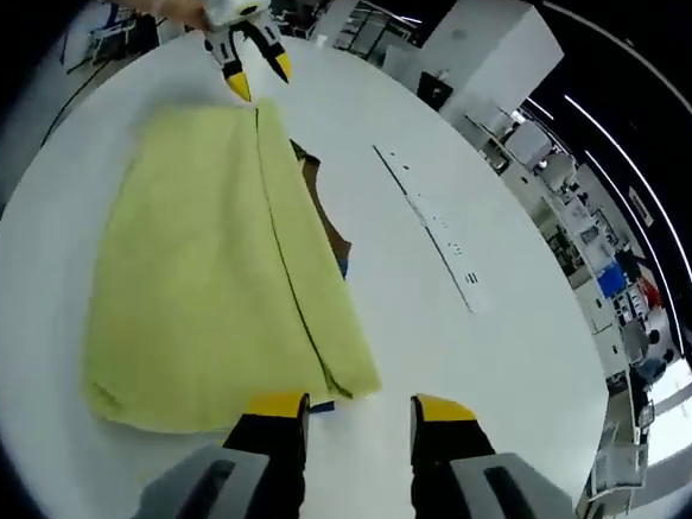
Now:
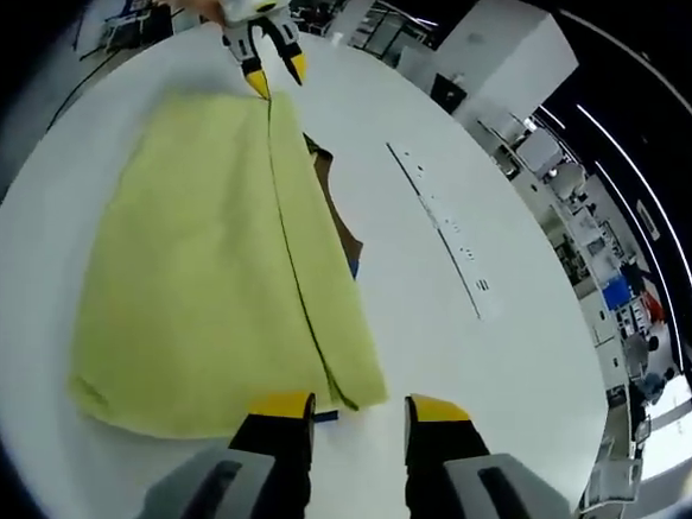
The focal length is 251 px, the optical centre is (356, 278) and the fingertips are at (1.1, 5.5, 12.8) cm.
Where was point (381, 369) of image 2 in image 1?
[374, 361]
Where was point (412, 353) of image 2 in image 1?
[404, 346]
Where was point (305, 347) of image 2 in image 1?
[301, 346]
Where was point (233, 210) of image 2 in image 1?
[227, 220]
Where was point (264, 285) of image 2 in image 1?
[259, 289]
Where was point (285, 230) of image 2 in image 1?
[277, 234]
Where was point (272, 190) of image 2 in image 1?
[263, 198]
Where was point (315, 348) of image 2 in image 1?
[311, 346]
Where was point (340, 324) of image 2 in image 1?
[332, 322]
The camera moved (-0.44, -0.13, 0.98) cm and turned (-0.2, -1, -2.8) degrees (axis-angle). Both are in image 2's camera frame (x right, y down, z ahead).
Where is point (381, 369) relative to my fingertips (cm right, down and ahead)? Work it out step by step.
In image 1: (374, 361)
Lens distortion: small
Without the rotation = (374, 361) rotated by (0.2, 1, 2.8) degrees = (374, 361)
Shift in y = 361 − 369 = -8 px, too small to triangulate
Estimated depth ≈ 14.7 cm
Right of the camera ≈ 1.5 cm
Down from the camera ≈ 5.6 cm
Offset = (right, down, depth) − fingertips = (1.5, 5.6, 14.7) − (1.1, 5.5, 12.8) = (0.4, 0.1, 1.9) cm
Would closing now pinch that exact spot? no
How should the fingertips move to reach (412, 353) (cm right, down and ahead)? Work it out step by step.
In image 1: (404, 346)
Lens distortion: small
Without the rotation = (404, 346) rotated by (0.2, 1, 2.8) degrees = (405, 348)
Shift in x = 405 − 412 = -7 px, too small to triangulate
Estimated depth ≈ 17.8 cm
Right of the camera ≈ 4.2 cm
Down from the camera ≈ 5.6 cm
Offset = (right, down, depth) − fingertips = (4.2, 5.6, 17.8) − (1.1, 5.5, 12.8) = (3.1, 0.1, 5.0) cm
Would closing now pinch that exact spot? no
